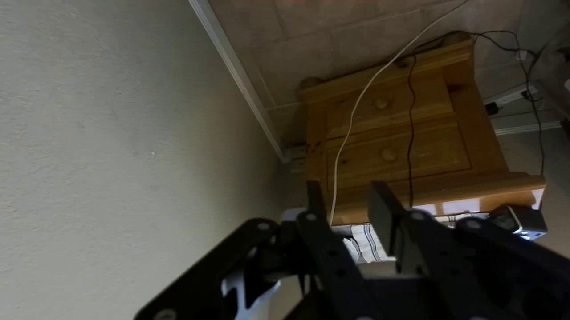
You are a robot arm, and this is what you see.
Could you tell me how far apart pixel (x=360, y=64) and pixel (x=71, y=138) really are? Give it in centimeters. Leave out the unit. 112.1
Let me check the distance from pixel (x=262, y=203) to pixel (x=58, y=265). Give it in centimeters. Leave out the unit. 89.4
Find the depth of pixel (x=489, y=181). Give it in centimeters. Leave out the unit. 85.5
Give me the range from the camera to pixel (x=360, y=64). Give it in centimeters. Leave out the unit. 137.4
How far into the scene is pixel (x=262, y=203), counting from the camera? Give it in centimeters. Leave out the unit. 137.8
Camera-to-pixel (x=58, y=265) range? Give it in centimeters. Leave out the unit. 52.5
